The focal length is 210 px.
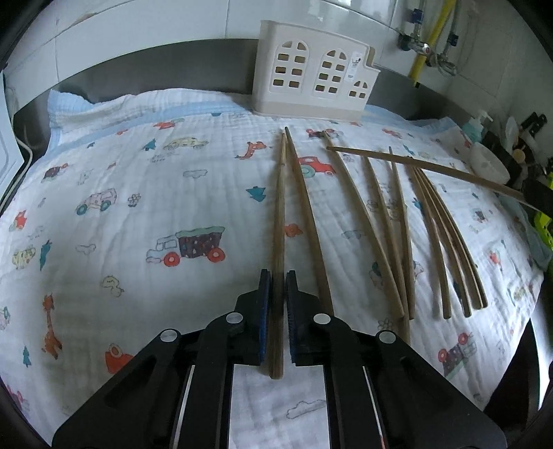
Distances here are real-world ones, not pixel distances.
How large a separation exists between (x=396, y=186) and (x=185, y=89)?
1.074ft

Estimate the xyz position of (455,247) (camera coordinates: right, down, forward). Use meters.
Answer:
(0.187, 0.025, 0.167)

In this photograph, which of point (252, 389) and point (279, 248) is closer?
point (252, 389)

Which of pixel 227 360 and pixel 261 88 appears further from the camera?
pixel 261 88

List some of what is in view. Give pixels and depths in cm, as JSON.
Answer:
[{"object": "white utensil holder", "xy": [315, 86], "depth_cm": 25.4}, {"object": "wooden chopstick", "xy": [279, 207], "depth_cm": 16.2}, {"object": "printed cloth", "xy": [138, 225], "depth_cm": 13.6}]

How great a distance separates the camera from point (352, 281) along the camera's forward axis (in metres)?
0.13

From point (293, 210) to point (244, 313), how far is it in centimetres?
9.8

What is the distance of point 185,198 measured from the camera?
0.522ft

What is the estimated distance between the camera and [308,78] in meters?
0.24

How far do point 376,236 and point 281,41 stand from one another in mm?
249

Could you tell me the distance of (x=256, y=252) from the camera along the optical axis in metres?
0.14

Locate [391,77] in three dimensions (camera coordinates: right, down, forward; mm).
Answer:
(255, -328, 347)

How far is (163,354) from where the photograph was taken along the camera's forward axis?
2.15 inches

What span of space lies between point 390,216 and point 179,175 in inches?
7.75

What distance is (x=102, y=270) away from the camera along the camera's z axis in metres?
0.11

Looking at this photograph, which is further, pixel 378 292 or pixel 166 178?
pixel 166 178

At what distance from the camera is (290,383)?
0.09 metres

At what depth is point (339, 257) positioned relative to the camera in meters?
0.14
